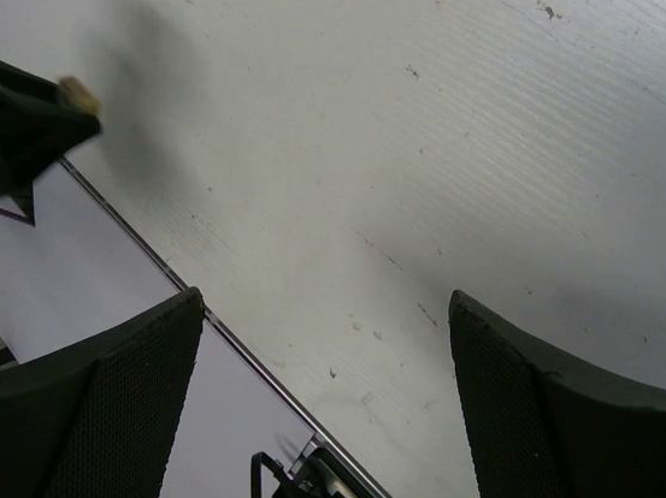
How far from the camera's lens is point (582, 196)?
0.623ft

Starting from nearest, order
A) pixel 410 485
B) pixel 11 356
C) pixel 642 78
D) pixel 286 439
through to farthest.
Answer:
pixel 642 78
pixel 410 485
pixel 286 439
pixel 11 356

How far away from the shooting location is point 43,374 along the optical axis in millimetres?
81

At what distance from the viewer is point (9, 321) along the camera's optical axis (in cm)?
75.9

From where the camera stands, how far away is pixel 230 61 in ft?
0.933

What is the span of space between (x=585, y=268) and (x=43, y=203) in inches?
21.12

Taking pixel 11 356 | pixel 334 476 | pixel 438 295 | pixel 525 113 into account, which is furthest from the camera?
pixel 11 356

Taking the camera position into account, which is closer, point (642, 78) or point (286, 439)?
point (642, 78)

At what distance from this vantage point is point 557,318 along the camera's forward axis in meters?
0.213

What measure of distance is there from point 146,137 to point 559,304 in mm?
310

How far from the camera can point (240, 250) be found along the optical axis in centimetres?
33.8

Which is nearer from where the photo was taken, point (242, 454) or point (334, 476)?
point (334, 476)

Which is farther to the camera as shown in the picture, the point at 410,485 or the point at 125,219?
the point at 125,219

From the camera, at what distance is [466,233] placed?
0.744 ft

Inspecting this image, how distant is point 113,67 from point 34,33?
0.122m

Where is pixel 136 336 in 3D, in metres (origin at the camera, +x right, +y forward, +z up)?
(-0.043, 0.105, -0.019)

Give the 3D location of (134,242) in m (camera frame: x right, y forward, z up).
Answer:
(-0.177, 0.424, 0.006)

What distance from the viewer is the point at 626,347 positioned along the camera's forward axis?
198 millimetres

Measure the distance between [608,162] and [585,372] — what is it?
128 mm

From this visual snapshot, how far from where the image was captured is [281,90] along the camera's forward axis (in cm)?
26.8

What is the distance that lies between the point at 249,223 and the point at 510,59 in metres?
0.195

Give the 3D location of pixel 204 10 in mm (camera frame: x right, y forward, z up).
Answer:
(-78, 284, 144)

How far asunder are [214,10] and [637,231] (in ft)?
0.827
